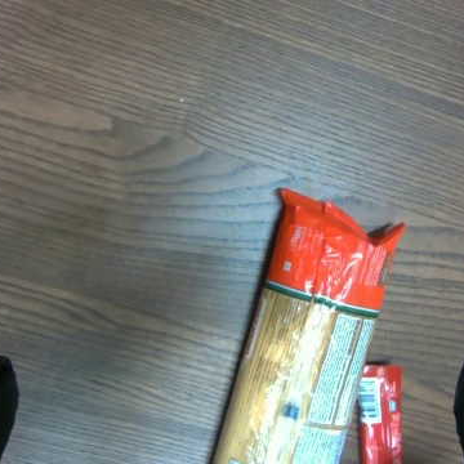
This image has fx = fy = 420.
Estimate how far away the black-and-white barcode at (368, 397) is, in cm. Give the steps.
Real size ~ 3.4 cm
Edges: (367, 377), (371, 422)
Size in pixels = sqrt((371 - 367)**2 + (422 - 377)**2) = 45 px
Depth = focal length * real size / size in pixels = 420 * 3.4 / 45 = 31.7 cm
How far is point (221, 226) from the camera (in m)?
0.300
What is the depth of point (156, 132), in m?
0.293
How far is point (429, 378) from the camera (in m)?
0.324
